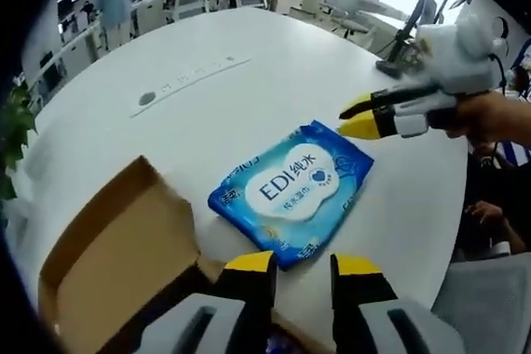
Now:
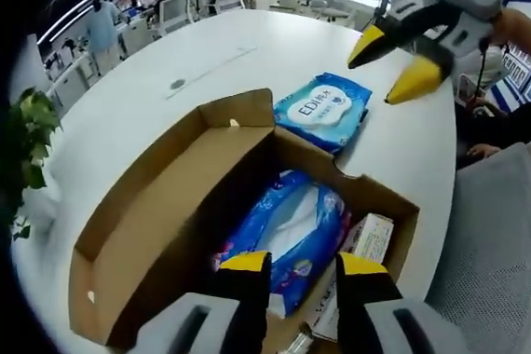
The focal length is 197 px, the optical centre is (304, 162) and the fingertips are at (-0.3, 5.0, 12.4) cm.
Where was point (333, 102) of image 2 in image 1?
[314, 179]
